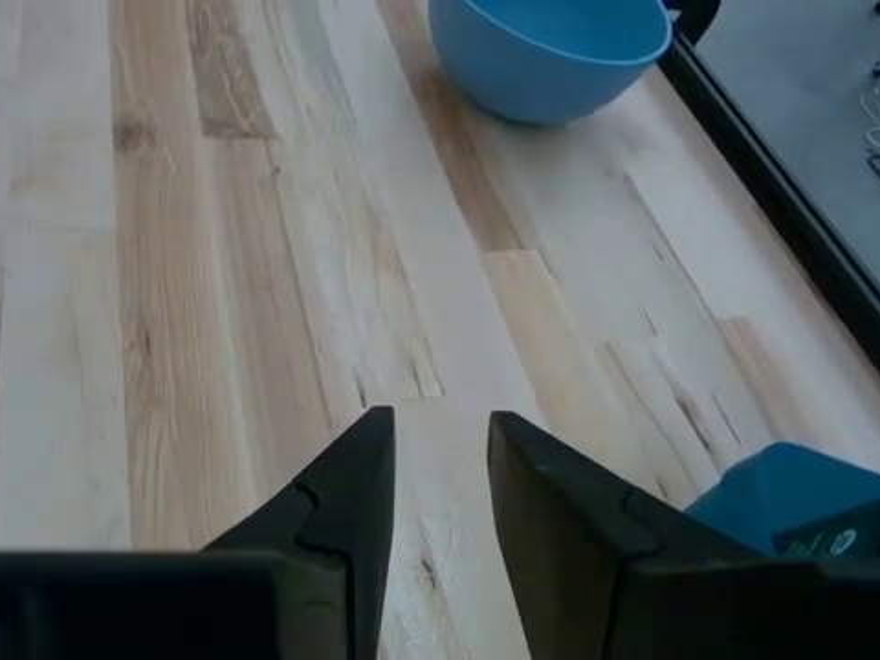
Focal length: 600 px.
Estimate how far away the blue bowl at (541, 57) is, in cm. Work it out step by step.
Physical size ≈ 11.7 cm
Edge pixels: (442, 62), (651, 62)
Size in the image = 651 - 442 = 209 px
Distance from the camera = focal length × physical size / size in the image = 600 × 11.7 / 209 = 33.6 cm
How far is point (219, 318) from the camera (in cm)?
26.0
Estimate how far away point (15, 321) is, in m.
0.237
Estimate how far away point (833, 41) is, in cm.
294.2
